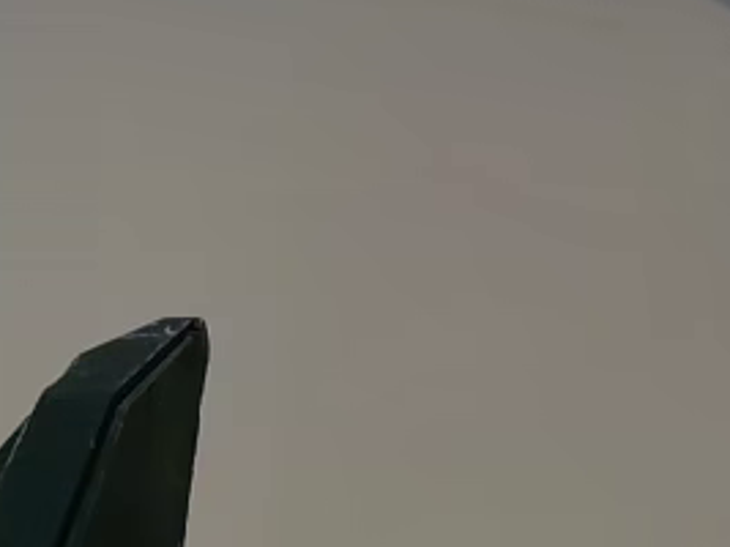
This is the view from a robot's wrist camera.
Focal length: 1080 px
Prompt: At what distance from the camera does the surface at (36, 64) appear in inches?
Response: 25.8

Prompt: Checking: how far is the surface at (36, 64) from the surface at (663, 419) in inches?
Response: 19.1

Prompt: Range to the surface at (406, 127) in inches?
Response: 19.6

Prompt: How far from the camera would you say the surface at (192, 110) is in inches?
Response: 21.9

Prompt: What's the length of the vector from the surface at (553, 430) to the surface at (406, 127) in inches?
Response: 9.2

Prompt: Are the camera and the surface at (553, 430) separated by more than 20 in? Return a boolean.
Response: False

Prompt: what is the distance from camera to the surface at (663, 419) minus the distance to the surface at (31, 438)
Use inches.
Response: 7.8

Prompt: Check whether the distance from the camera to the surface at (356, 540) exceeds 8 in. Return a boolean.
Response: True

